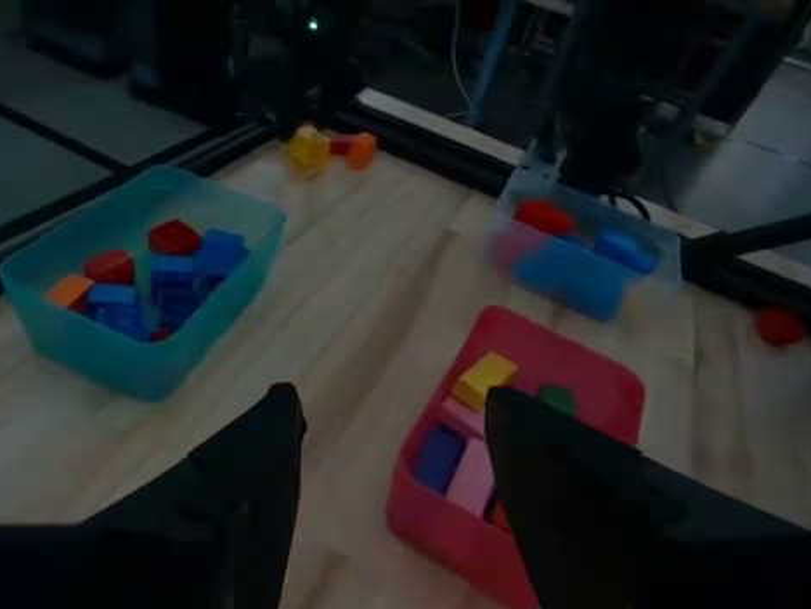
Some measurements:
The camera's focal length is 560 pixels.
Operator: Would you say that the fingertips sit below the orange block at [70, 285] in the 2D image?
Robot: yep
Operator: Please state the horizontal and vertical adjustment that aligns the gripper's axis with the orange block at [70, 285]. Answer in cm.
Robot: left: 21, down: 6
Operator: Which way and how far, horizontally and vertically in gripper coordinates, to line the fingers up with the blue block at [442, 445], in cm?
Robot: right: 5, down: 15
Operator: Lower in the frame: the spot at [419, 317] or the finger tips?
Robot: the finger tips
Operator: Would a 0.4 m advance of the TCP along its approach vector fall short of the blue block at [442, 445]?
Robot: nope
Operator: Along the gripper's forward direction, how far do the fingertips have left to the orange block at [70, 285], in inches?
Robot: 11
